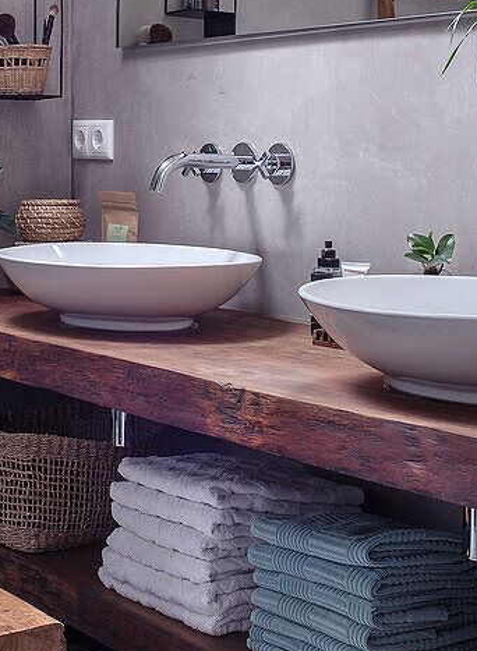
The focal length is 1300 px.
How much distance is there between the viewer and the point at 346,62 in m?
2.29

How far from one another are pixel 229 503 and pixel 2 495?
2.00 ft

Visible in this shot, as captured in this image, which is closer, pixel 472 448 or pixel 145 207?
pixel 472 448

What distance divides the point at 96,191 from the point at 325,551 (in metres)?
1.29

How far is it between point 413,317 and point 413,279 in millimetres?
425

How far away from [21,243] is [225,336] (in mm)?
832

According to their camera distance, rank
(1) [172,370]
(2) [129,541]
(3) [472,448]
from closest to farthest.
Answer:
1. (3) [472,448]
2. (1) [172,370]
3. (2) [129,541]

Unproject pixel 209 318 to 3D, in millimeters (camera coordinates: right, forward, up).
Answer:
(-55, 2455, 14)

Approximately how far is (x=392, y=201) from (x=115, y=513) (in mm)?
722

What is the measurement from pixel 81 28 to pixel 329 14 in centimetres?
84

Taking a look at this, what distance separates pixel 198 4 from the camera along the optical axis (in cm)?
258

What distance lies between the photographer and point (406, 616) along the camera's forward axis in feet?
6.09

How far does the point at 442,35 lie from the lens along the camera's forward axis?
2.10 meters

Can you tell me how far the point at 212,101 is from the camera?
259 centimetres

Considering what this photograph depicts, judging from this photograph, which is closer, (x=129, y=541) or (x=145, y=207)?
(x=129, y=541)

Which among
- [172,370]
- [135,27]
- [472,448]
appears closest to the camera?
[472,448]

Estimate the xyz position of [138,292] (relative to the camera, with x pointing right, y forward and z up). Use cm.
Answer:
(-16, 212, 6)

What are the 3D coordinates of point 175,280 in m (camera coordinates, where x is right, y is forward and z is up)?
(-0.10, 2.11, 0.07)

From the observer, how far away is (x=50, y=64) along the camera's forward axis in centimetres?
295

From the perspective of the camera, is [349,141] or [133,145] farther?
[133,145]

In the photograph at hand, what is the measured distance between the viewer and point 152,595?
218 centimetres

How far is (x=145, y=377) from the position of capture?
1909mm

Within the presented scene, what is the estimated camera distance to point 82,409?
2886 millimetres
